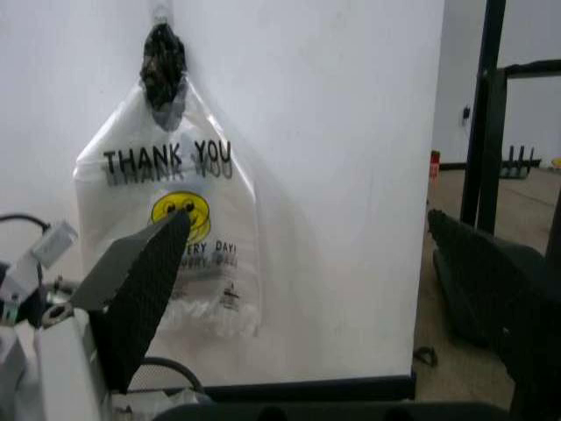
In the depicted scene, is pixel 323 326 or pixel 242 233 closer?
pixel 242 233

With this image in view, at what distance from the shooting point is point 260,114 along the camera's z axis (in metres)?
0.537

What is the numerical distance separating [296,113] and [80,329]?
505 millimetres

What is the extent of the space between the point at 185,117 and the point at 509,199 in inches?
88.02

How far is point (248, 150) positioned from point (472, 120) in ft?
2.604

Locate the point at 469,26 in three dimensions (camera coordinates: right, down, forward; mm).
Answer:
(1651, -1199, 2436)

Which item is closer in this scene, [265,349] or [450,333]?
[265,349]

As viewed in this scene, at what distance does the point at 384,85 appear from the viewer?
1.740 feet

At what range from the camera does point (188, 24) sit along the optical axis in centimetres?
50.3

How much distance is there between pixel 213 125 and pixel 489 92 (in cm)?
84.9

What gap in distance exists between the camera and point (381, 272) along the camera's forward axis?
24.06 inches

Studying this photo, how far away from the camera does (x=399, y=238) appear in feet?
1.955

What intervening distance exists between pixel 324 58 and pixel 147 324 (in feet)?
1.667

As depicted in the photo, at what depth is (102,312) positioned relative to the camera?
68mm

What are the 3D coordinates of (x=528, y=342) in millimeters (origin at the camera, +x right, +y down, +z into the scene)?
(66, 26, 75)

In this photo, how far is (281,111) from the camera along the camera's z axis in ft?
1.761

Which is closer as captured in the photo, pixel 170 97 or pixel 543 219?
pixel 170 97

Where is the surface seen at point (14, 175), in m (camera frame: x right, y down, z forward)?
(-0.516, -0.053, 0.549)

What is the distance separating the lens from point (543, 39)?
2.350m

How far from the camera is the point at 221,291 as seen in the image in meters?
0.567

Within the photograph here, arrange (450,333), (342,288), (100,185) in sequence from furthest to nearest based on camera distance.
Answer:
1. (450,333)
2. (342,288)
3. (100,185)

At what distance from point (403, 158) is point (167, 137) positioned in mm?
453

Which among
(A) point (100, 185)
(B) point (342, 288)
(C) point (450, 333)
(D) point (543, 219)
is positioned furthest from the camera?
(D) point (543, 219)
